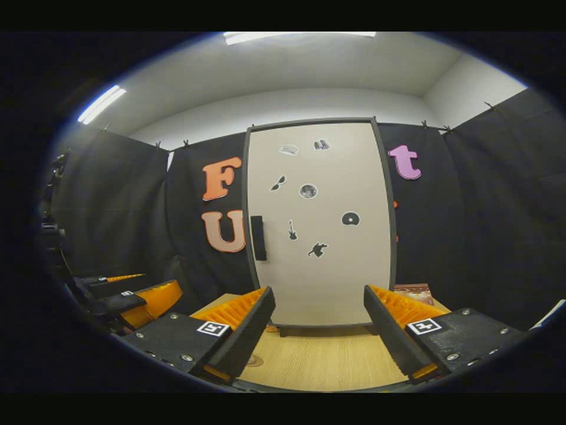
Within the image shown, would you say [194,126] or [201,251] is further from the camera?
[194,126]

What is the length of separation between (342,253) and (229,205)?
35.74 inches

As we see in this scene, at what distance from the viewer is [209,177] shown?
49.03 inches

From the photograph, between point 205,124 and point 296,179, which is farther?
point 205,124

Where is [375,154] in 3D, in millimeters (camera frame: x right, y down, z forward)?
(264, -198, 481)

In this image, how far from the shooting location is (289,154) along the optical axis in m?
0.56

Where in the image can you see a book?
(414,290)

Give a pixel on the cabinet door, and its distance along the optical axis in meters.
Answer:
(319, 224), 0.519 meters

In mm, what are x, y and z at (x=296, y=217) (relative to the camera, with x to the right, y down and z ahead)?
(39, 16, 536)

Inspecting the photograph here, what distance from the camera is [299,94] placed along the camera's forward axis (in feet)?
5.08

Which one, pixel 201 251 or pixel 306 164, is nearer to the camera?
pixel 306 164

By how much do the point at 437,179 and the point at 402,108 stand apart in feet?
3.66

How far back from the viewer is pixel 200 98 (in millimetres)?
1541

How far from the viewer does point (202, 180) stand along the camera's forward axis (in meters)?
1.25

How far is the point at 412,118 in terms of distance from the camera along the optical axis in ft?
4.39

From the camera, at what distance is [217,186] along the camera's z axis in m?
1.23

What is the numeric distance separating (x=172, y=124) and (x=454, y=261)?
2.87 m

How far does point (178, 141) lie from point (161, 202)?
893 mm

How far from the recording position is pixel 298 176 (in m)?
0.54
